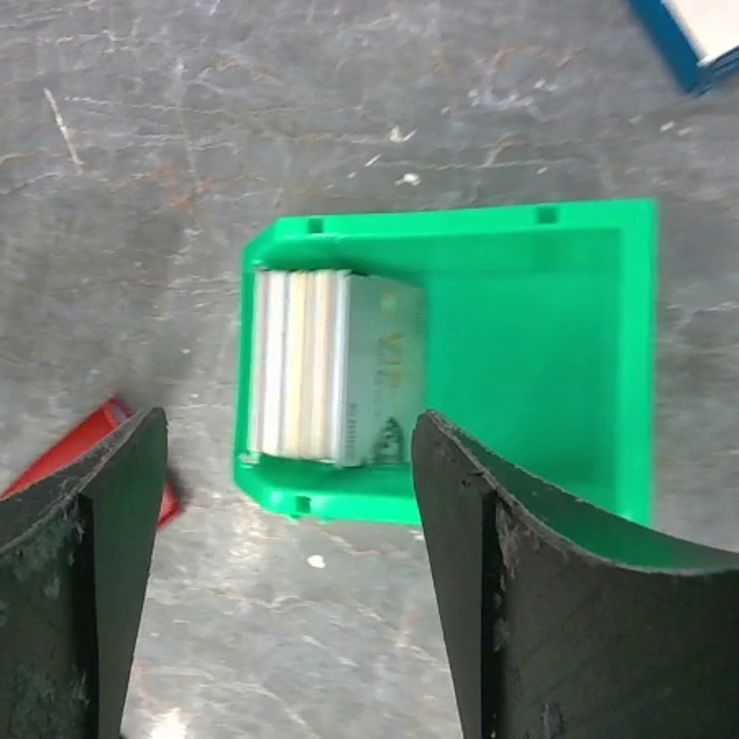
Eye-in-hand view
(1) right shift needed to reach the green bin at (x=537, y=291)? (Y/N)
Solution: Y.
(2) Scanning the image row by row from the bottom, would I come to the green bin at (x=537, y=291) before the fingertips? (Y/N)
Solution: N.
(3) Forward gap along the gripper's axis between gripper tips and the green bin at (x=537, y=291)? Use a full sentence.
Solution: The remaining forward travel before the fingers are even with the green bin at (x=537, y=291) is 13.1 cm.
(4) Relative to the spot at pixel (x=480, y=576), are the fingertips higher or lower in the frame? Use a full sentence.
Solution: In the frame, the fingertips appear higher than the spot at pixel (x=480, y=576).
